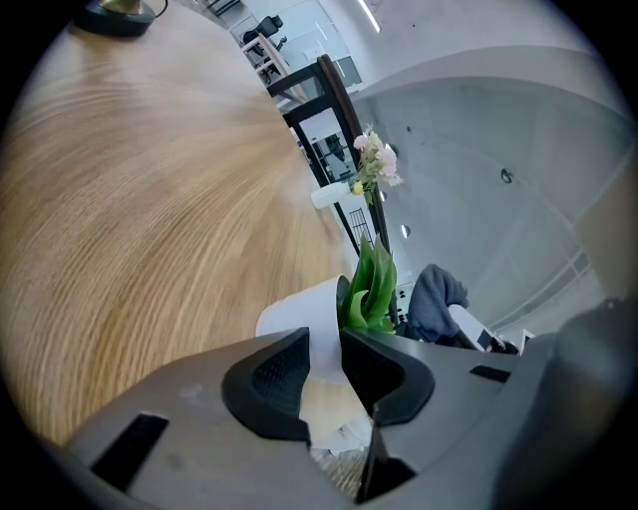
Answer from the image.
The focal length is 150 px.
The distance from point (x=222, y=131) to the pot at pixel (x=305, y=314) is ten inches.
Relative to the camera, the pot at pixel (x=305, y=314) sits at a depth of five inches.
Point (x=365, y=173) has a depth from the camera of sixteen inches.
